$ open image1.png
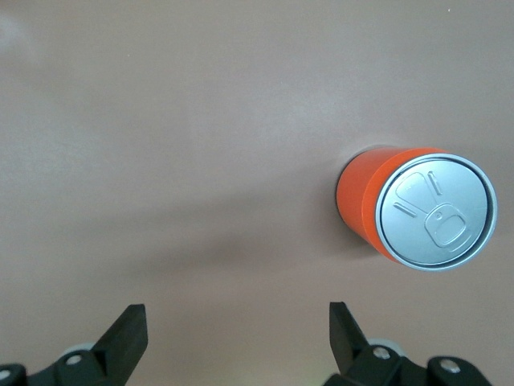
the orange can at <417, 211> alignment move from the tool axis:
right 22.9cm and up 0.7cm
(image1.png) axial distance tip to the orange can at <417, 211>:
25.8cm
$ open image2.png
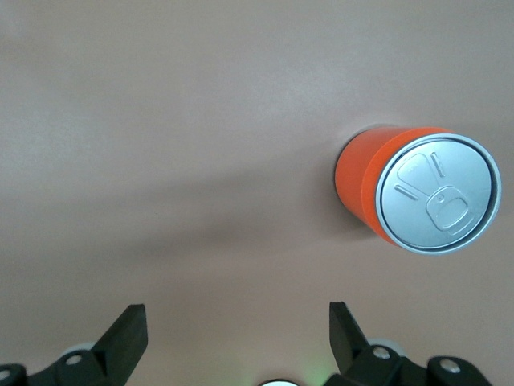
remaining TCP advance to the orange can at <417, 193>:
24.6cm
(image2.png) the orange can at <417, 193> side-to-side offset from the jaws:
right 22.2cm
